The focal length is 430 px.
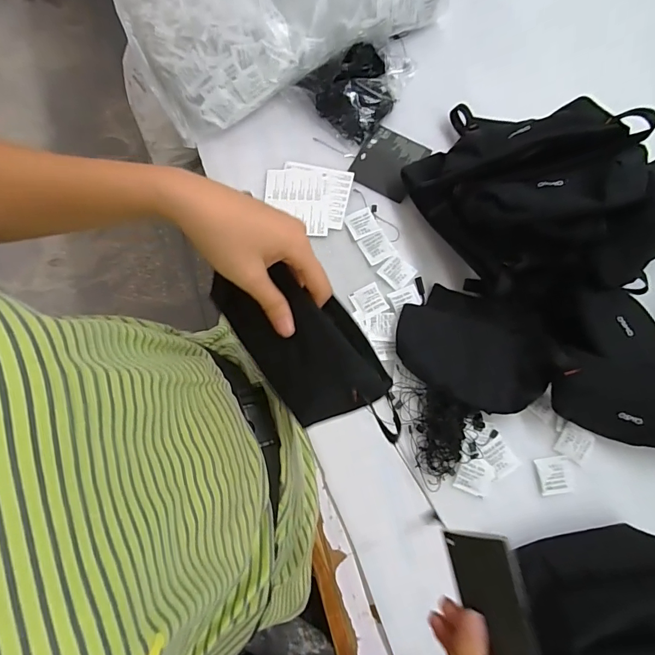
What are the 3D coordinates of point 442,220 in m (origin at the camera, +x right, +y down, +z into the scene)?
(0.144, -0.133, 0.531)

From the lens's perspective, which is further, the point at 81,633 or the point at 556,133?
the point at 556,133

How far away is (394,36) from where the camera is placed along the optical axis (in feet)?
2.158

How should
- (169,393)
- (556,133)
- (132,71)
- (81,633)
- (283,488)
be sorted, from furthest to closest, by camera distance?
(132,71) → (556,133) → (283,488) → (169,393) → (81,633)

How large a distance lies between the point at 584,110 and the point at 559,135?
54mm

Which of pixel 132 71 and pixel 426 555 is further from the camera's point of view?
pixel 132 71

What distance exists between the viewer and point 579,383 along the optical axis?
470mm

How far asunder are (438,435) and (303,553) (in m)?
0.198

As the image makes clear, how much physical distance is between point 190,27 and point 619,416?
0.727 m

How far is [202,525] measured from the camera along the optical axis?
274mm

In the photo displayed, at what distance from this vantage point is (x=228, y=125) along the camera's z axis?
619 mm

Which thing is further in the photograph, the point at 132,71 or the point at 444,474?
the point at 132,71

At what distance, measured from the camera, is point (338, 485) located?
513mm

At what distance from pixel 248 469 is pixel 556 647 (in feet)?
1.166

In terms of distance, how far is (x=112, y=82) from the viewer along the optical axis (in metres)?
1.635

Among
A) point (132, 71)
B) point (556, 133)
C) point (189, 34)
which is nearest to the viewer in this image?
point (556, 133)

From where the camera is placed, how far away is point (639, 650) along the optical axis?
1.325 ft

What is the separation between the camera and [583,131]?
1.524 ft

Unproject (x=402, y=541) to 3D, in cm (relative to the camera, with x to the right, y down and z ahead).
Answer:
(8.8, 24.9, 50.0)

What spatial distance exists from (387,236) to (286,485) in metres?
0.350

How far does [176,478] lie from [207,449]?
34 millimetres

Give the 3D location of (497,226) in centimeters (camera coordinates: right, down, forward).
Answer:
(19.0, -11.2, 47.4)

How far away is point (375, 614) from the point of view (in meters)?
0.482
